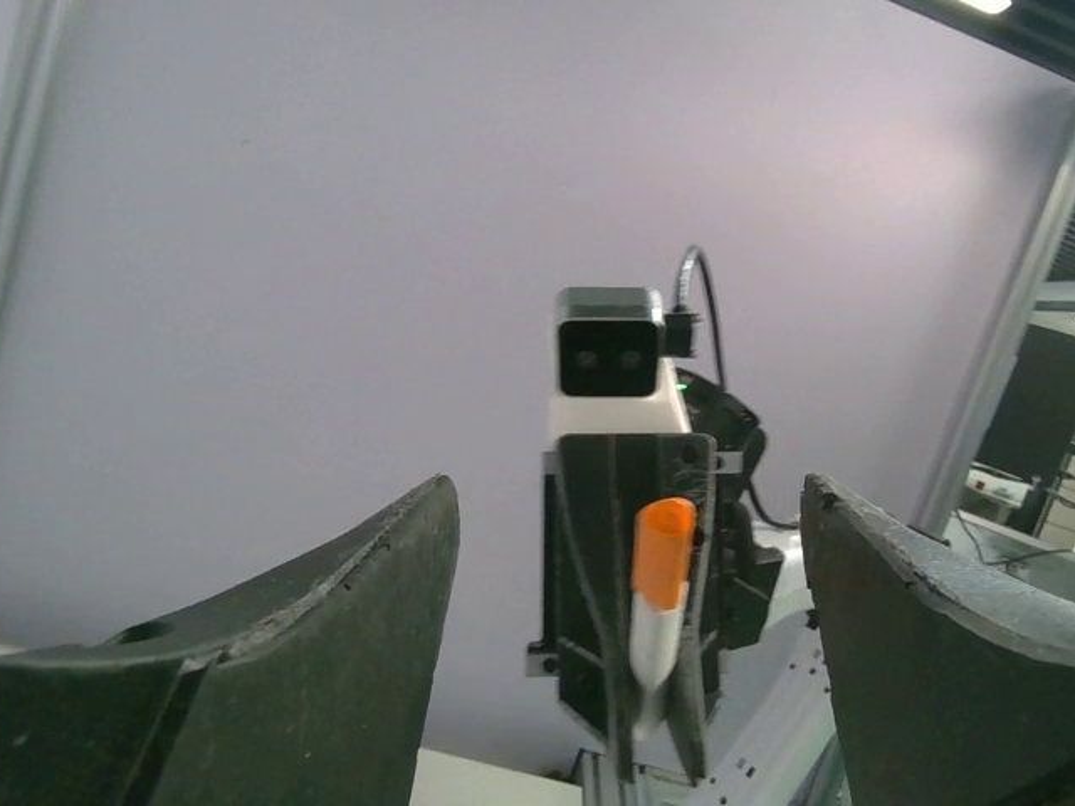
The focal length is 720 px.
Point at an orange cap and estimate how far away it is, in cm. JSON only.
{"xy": [671, 516], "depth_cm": 16.4}
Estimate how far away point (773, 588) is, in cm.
41.3
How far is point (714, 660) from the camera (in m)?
0.272
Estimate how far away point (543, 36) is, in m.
0.739
